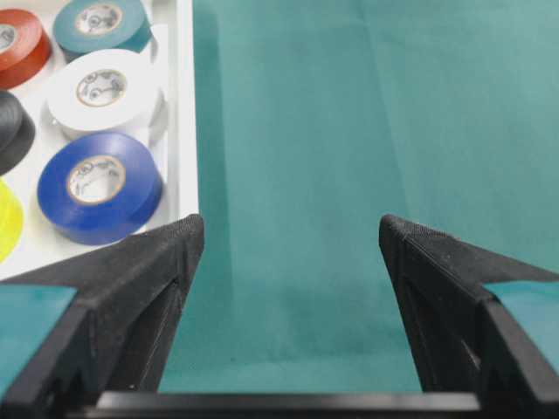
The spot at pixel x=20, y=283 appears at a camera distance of 10.4 cm.
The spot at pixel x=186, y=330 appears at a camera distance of 31.4 cm.
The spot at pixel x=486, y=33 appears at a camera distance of 41.7 cm.
